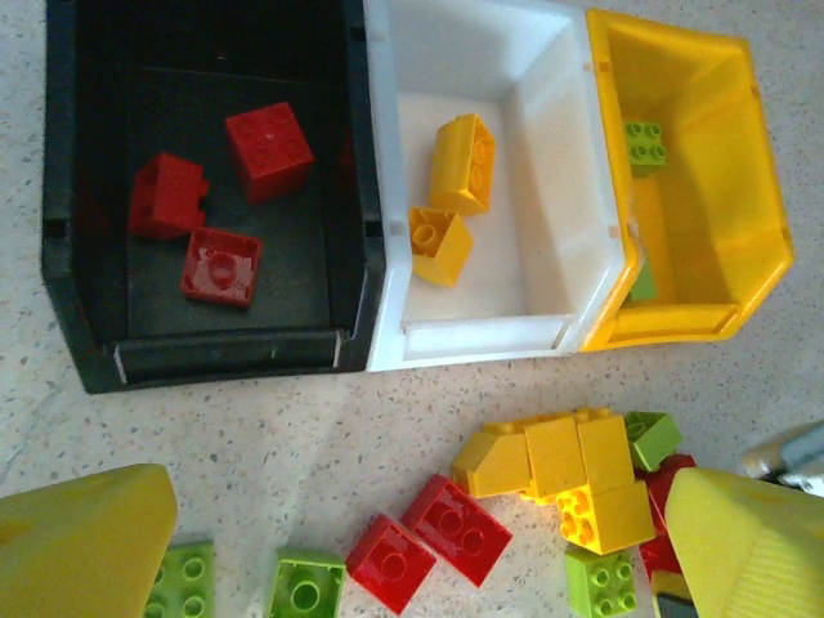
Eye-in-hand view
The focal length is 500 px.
(1) the move, not forward, that aims the claw at the lime-green brick at column 599, row 580? (in inches) Answer in a sentence.
Solution: Translate 4 inches right and 7 inches down.
(2) Looking at the image, is the smaller green brick at column 653, row 434 situated on the gripper's left or right? Tell me briefly.
Solution: Right, I think.
(3) How far is the yellow bin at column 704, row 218 from where the fingertips are? (in inches) Tell me briefly.
Solution: Around 12 inches to the yellow bin.
